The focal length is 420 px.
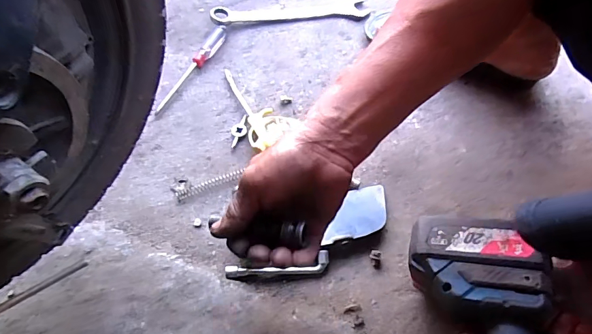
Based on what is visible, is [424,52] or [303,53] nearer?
[424,52]

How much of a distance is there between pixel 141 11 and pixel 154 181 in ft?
0.766

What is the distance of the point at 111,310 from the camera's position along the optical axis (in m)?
0.400

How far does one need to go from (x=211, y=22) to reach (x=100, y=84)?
1.112 ft

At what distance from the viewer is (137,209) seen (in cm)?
48.0

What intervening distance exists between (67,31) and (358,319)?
1.137 ft

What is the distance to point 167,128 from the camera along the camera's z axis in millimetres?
540

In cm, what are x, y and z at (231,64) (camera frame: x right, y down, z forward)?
(-9.2, -14.5, 59.0)

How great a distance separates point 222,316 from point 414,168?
0.275 metres

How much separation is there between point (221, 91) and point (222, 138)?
0.077m

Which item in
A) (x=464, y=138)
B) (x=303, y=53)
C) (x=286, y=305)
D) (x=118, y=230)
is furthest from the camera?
(x=303, y=53)

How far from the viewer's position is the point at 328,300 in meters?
0.425

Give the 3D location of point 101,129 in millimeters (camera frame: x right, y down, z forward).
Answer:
(-165, -31, 352)

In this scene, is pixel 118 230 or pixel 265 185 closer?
pixel 265 185

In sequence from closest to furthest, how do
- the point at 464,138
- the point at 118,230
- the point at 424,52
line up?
the point at 424,52, the point at 118,230, the point at 464,138

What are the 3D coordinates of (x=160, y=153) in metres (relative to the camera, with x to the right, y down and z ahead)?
(-0.170, -0.017, 0.520)

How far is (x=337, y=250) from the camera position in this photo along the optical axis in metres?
0.449

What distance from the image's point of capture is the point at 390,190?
0.483 metres

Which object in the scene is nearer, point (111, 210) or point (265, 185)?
point (265, 185)

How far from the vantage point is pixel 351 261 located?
444 millimetres

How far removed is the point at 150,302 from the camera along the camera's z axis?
407 millimetres

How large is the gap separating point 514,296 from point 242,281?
25.1 cm

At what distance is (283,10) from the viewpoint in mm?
638
